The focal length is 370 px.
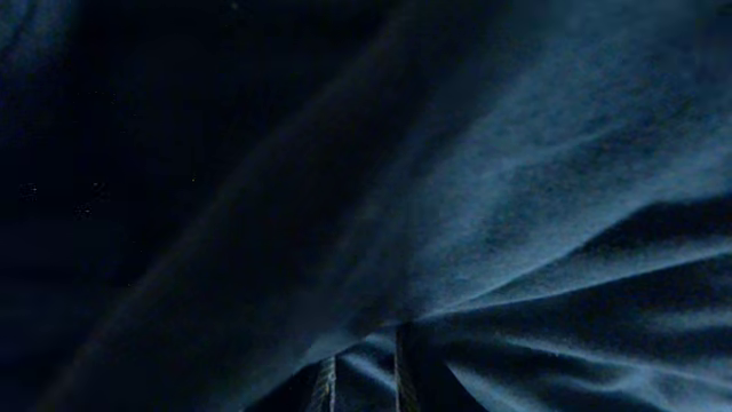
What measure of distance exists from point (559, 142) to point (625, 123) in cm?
1.6

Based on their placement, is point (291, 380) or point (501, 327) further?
point (501, 327)

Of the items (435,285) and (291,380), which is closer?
(291,380)

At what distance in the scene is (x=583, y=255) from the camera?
0.374 feet

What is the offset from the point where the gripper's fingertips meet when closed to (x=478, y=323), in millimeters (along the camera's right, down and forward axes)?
(37, 4, 26)

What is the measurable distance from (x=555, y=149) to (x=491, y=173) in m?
0.02

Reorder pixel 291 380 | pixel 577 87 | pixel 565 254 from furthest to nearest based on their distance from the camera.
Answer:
pixel 565 254
pixel 577 87
pixel 291 380

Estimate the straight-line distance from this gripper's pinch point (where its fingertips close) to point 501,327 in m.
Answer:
0.05

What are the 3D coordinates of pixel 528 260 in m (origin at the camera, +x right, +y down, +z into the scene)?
(0.048, 0.016, 0.111)

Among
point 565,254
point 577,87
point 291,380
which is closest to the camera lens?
point 291,380

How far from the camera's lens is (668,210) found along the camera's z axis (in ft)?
0.35

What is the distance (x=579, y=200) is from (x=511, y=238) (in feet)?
0.07

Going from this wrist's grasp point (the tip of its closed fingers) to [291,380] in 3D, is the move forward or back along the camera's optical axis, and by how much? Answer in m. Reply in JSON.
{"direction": "back", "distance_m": 0.029}

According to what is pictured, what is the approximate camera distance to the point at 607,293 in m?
0.12

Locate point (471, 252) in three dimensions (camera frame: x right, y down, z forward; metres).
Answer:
(0.031, 0.014, 0.111)

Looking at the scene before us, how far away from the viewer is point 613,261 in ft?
0.37

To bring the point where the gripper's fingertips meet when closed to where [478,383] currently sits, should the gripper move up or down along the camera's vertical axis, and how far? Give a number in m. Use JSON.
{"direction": "down", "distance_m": 0.026}

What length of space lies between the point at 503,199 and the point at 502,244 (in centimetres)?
1.4

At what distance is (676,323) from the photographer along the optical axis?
0.380 feet

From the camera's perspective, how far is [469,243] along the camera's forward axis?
0.11m

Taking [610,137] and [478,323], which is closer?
[610,137]

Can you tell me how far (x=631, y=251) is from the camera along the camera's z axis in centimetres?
11.0

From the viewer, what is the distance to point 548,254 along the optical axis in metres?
0.11

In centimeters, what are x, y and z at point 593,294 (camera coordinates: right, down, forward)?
(7.5, 2.9, 12.3)

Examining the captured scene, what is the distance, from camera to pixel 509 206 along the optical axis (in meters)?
0.11
